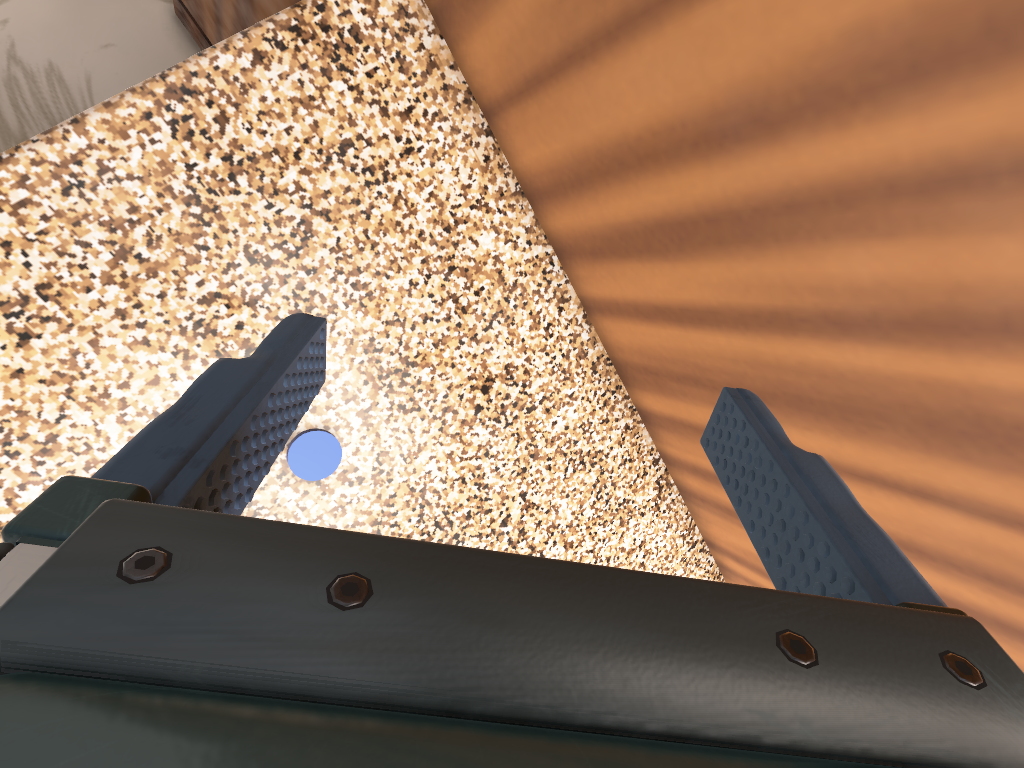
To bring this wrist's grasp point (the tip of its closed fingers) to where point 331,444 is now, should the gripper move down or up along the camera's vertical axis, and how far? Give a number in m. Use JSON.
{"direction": "down", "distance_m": 0.052}

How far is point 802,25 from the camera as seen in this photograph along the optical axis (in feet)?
0.784

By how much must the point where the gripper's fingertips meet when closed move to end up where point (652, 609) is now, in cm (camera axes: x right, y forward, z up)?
(1.3, -9.0, -2.6)

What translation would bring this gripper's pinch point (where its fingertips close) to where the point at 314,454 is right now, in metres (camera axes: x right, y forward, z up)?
(-0.170, 0.301, -0.060)

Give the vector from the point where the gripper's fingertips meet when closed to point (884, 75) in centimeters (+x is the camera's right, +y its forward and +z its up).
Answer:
(15.4, 7.5, 13.0)

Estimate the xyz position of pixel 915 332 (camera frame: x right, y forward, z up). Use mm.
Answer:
(220, 293, 28)

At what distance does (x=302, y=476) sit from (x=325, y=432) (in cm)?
4.1

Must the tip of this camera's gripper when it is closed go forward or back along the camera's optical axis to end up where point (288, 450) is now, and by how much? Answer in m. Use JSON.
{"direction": "forward", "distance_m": 0.292}

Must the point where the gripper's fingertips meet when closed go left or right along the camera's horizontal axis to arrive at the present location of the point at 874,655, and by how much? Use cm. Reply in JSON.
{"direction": "right", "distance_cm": 3.8}

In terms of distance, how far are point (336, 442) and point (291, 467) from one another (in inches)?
1.59

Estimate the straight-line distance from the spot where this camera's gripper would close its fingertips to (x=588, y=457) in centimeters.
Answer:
46.9

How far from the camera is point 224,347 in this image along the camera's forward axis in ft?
1.358

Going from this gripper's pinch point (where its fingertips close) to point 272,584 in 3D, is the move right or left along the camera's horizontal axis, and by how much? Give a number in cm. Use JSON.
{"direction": "left", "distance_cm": 2.8}

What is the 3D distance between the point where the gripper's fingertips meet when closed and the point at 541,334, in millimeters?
399

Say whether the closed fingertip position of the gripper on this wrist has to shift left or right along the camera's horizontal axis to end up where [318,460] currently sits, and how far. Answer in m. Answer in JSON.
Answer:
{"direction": "left", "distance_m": 0.168}

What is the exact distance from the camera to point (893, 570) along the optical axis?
95mm

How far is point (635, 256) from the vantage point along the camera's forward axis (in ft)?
1.445

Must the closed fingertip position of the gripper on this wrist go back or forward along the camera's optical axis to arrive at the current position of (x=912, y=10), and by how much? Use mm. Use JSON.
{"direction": "forward", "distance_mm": 54}

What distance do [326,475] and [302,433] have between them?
42 millimetres

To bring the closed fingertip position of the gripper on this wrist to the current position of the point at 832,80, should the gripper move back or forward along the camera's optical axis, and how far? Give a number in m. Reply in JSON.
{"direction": "forward", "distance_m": 0.091}
